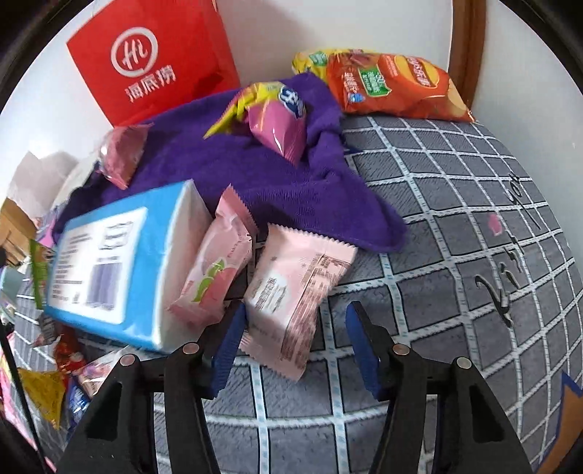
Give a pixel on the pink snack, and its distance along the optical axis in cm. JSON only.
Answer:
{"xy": [295, 292], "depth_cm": 10.6}

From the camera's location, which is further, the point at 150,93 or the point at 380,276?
the point at 150,93

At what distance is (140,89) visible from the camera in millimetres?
213

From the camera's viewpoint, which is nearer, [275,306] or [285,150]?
[275,306]

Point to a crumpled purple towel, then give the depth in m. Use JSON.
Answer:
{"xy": [233, 175], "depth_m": 0.187}

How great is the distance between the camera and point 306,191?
0.125m

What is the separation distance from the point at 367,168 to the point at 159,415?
24.5 centimetres

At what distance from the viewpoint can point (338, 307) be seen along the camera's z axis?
0.403ft

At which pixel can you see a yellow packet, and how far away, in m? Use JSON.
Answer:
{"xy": [310, 60], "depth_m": 0.237}

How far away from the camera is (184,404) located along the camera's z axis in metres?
0.046

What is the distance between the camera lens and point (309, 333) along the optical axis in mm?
102

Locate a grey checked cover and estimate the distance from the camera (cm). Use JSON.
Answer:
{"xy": [456, 226], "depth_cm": 13.4}

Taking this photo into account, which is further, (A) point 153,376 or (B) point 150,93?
(B) point 150,93

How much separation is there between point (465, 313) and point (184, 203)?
173 mm

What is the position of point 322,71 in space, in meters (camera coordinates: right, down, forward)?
(0.036, -0.241, 0.235)

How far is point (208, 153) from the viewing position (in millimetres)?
214

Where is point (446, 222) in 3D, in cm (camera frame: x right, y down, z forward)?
(11.0, -1.8, 13.7)

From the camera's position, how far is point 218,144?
21.9 cm

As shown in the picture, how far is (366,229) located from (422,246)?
0.137ft

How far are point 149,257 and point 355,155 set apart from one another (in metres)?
0.176

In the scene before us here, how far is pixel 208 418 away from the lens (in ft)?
0.318
